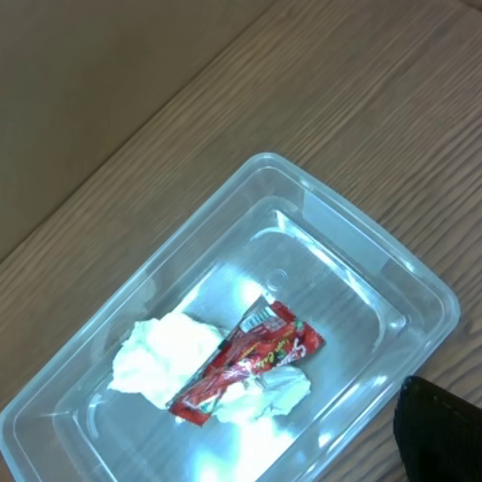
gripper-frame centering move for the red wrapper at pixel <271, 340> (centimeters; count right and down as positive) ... 7.0, 15.6
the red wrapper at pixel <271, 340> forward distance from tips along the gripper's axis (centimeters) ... 22.3
